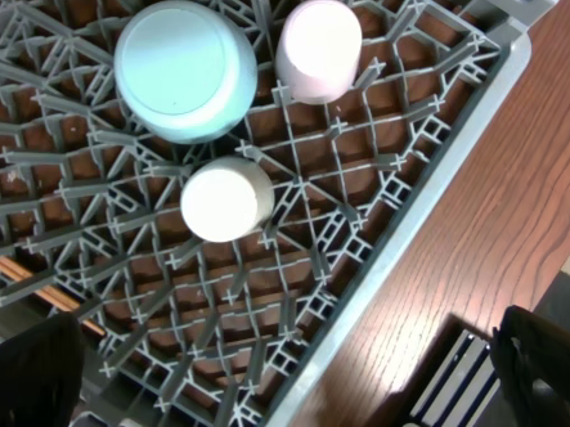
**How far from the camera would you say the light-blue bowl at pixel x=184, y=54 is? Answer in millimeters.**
About 318 mm

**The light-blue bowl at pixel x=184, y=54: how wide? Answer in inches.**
About 4.4 in

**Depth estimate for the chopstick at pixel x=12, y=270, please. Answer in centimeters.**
About 41.3 cm

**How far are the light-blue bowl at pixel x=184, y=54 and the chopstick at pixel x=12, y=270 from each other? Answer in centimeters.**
About 28.4 cm

